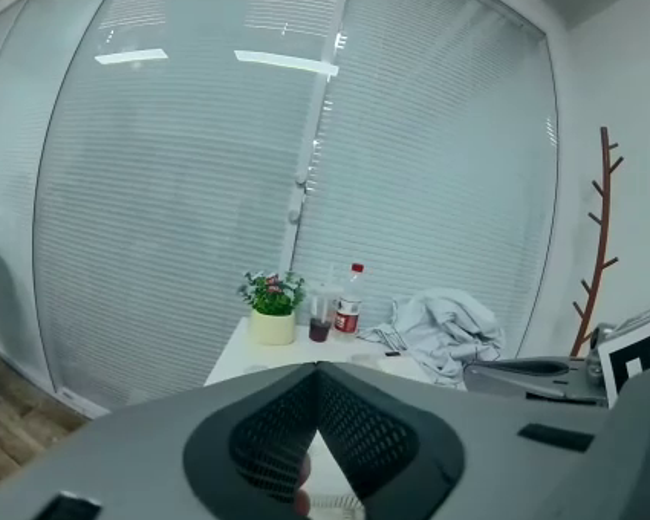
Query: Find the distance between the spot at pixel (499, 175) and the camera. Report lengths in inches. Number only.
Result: 28.1
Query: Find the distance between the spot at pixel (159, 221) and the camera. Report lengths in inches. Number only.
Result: 24.4
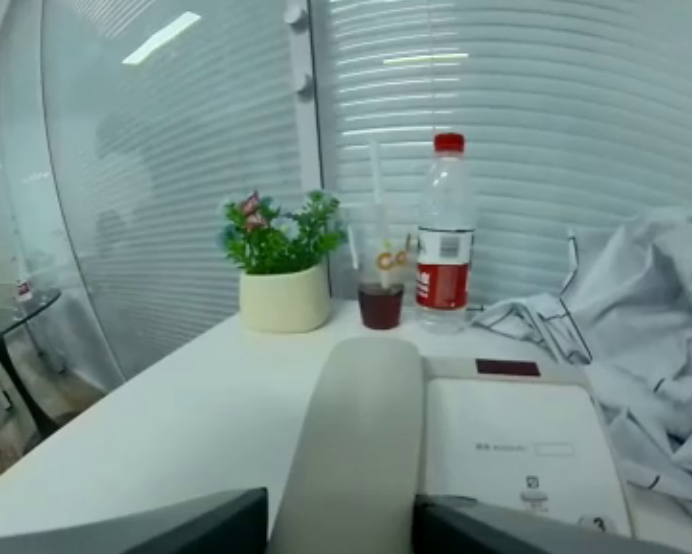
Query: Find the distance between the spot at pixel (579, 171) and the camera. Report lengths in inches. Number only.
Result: 12.2
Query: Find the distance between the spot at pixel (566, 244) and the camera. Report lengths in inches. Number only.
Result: 13.2
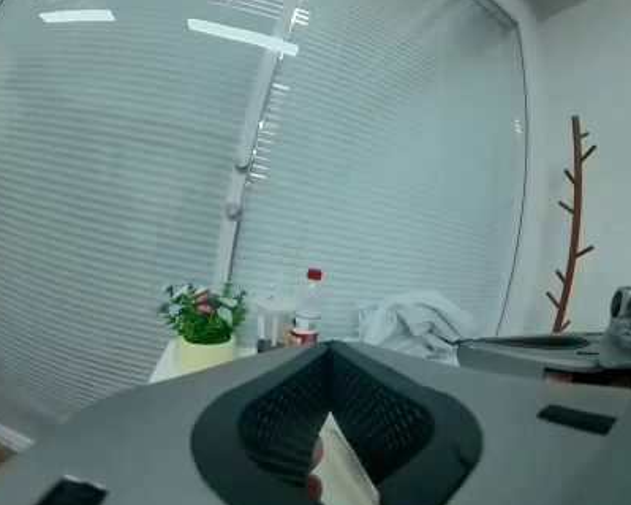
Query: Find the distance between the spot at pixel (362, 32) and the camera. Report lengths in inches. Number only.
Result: 20.6
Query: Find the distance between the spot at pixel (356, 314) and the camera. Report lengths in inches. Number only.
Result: 25.8
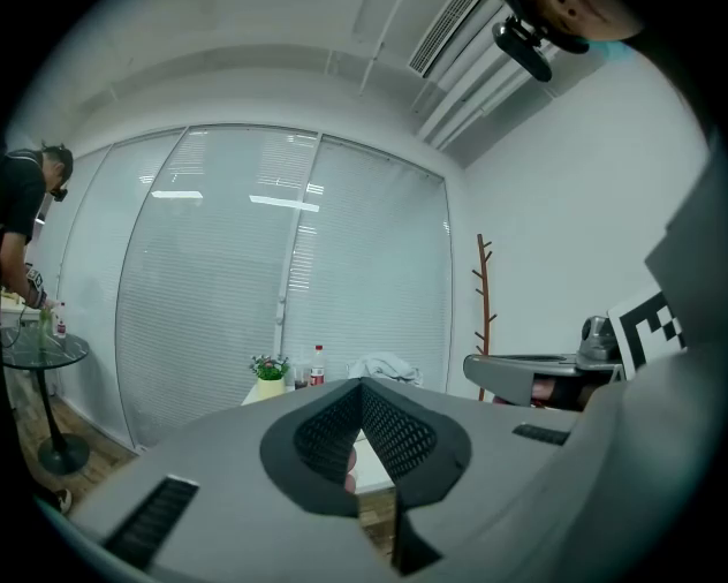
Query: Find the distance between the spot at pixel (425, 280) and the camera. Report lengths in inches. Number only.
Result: 43.5
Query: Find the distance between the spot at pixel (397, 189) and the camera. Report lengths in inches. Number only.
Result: 44.5
